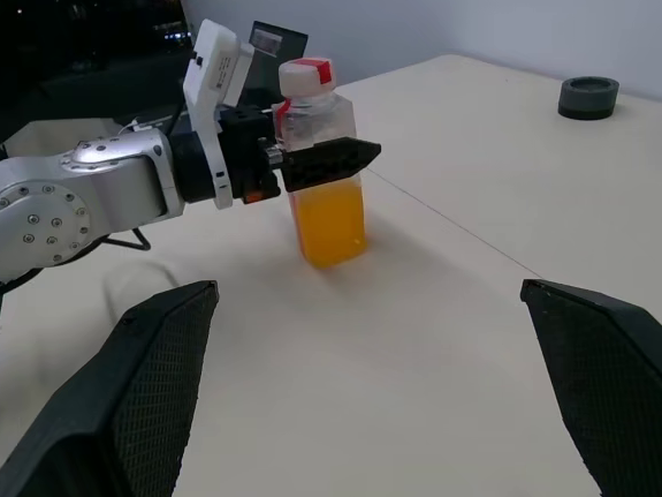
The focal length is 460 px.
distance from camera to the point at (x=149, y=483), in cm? About 6.5 cm.
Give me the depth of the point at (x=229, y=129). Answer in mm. Close to 305 mm.
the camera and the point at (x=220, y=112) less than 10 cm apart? nope
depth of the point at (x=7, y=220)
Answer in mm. Depth: 257 mm.
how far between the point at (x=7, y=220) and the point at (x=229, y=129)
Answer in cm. That's roughly 14.3 cm.
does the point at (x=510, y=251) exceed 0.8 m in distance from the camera nope
